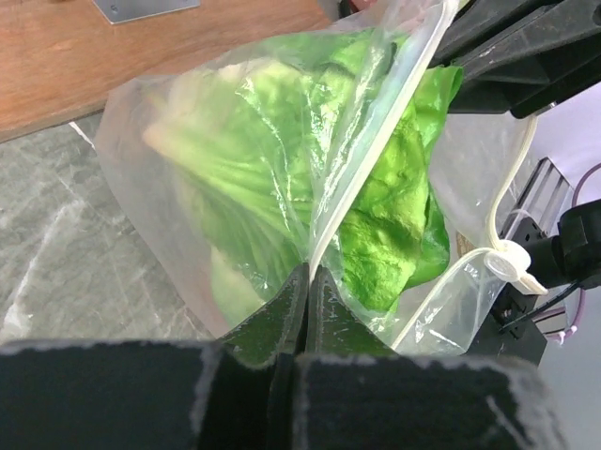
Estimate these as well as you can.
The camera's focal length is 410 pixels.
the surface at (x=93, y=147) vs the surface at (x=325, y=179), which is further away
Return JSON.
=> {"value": "surface at (x=93, y=147)"}
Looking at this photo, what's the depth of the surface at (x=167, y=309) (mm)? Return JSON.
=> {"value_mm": 310}
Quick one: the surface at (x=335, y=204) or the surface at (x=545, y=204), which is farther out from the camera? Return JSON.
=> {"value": "surface at (x=545, y=204)"}
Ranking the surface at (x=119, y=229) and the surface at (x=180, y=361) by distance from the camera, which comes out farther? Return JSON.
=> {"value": "surface at (x=119, y=229)"}
